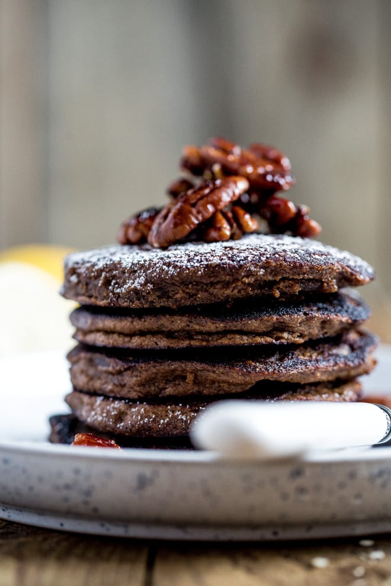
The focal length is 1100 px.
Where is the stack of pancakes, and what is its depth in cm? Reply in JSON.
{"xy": [210, 331], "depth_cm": 34.0}
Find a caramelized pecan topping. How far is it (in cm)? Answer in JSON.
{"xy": [223, 199], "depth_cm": 37.3}
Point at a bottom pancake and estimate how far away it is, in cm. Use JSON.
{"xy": [188, 409], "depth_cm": 34.4}
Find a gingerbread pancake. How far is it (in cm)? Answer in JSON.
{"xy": [209, 271], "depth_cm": 33.6}
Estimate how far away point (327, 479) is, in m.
0.278
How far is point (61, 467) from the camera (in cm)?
28.4
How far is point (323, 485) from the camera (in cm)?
27.8
